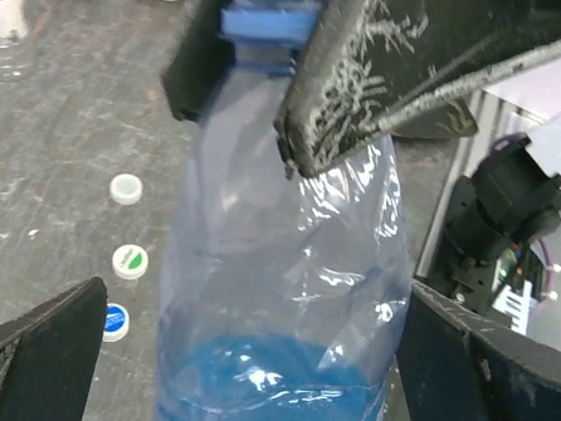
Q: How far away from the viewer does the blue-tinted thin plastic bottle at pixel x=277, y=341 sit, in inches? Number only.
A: 3.9
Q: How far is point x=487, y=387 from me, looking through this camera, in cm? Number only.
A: 9.1
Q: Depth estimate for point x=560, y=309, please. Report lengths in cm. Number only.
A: 56.2
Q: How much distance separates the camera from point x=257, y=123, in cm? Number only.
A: 9.6
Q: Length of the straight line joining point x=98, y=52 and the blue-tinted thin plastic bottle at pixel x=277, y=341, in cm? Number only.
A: 60.9
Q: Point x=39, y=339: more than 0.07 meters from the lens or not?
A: Yes
